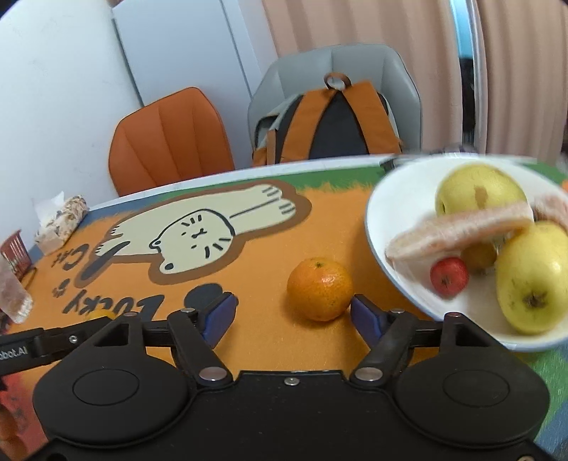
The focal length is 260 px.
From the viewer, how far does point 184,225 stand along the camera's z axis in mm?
314

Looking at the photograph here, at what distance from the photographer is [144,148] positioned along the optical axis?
33.51 inches

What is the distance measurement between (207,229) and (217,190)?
0.09 metres

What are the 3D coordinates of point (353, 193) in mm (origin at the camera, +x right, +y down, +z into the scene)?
(66, -44, 279)

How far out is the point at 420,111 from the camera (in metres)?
0.51

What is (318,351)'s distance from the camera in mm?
153

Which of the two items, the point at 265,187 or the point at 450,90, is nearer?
the point at 265,187

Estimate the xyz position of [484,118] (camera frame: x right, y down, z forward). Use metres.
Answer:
(1.043, -0.622, 1.049)

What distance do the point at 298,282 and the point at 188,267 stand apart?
14.1 cm

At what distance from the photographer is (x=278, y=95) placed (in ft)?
2.18

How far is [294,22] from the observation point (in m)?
1.00

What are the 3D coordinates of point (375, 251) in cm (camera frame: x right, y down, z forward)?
(4.9, 1.1, 15.2)

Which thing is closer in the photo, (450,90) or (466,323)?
(466,323)

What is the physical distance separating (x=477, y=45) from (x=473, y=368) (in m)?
1.51

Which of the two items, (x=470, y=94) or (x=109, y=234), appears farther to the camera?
(x=470, y=94)

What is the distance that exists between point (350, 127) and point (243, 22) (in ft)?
1.97

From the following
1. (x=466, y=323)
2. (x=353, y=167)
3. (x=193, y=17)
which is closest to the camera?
(x=466, y=323)

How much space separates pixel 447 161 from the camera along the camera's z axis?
0.716 feet

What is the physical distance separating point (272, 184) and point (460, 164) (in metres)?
0.23

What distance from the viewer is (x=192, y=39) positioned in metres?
0.73

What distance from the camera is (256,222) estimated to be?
0.917 feet

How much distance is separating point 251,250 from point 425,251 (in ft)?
0.52

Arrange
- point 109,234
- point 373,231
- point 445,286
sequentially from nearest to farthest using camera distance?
point 445,286 → point 373,231 → point 109,234
